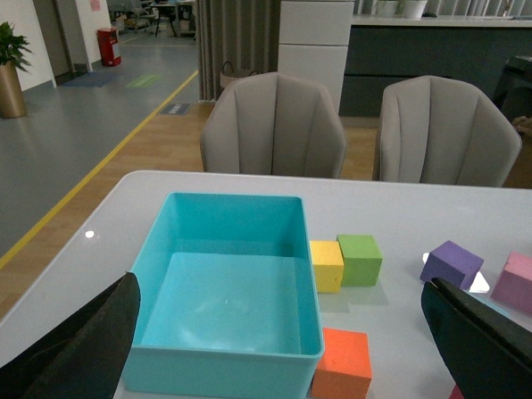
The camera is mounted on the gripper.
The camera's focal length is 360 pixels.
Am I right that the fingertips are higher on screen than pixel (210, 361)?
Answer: Yes
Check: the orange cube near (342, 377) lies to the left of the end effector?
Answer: No
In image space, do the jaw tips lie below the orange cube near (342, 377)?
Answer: No
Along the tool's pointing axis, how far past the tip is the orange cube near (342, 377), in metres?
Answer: Around 0.172m
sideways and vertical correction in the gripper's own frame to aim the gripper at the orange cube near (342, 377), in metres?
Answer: 0.098m to the right, 0.285m down
